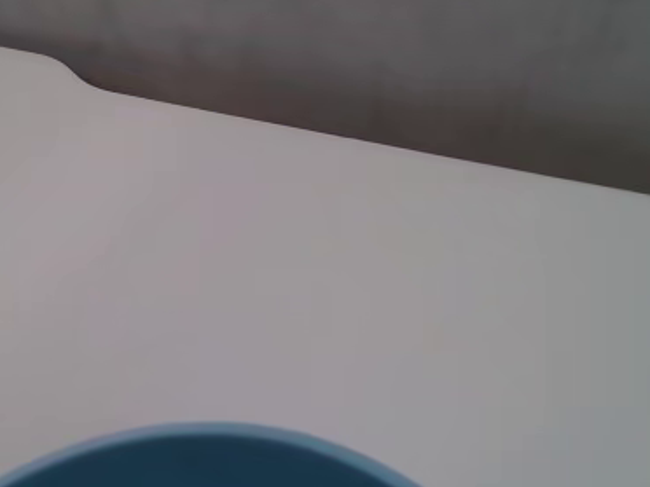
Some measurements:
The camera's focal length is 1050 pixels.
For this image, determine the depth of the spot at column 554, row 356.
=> 41.1 centimetres
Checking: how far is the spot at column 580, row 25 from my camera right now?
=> 49.1 centimetres
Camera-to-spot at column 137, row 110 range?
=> 57.5 centimetres
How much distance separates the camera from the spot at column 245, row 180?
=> 51.9 centimetres
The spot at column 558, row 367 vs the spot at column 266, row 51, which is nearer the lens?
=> the spot at column 558, row 367
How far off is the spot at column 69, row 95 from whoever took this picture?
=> 59.3 centimetres
